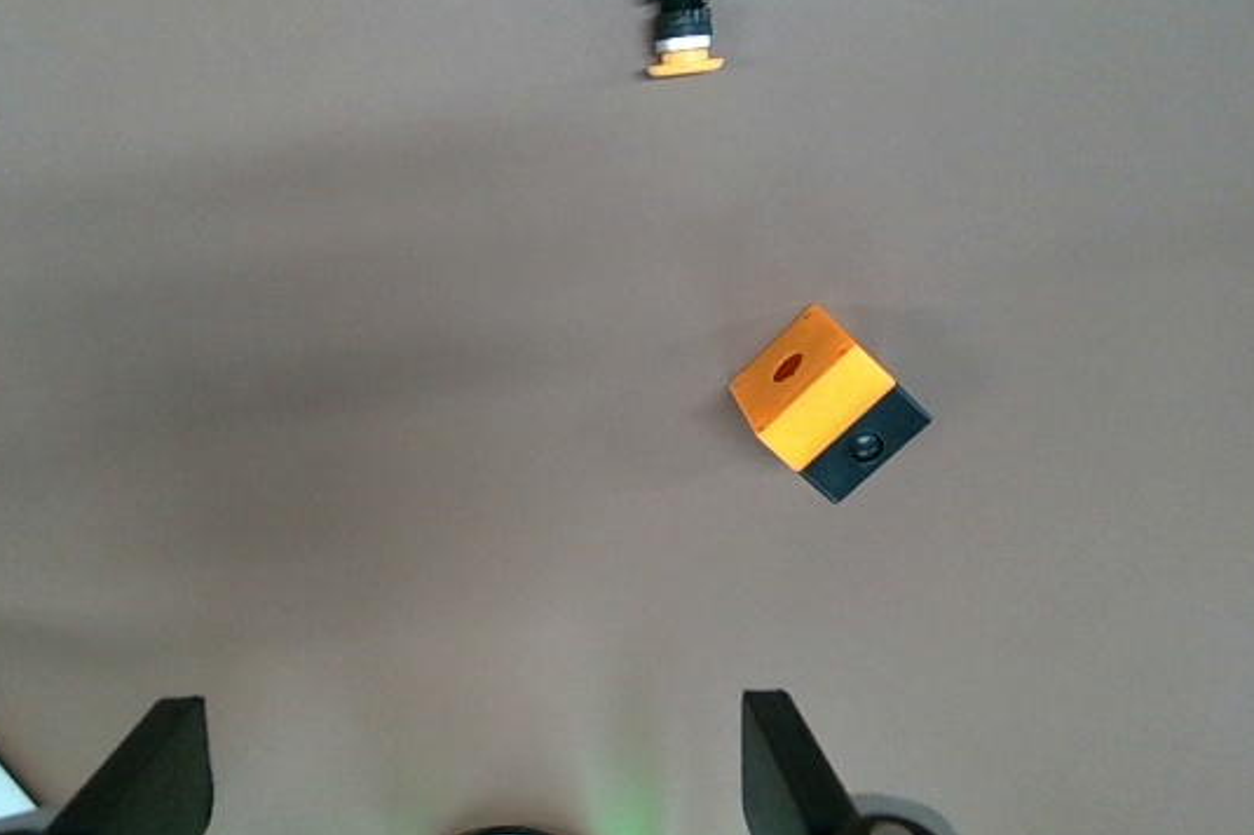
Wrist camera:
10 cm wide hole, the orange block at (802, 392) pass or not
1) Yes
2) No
1
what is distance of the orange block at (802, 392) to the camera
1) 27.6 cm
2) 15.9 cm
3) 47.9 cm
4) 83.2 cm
3
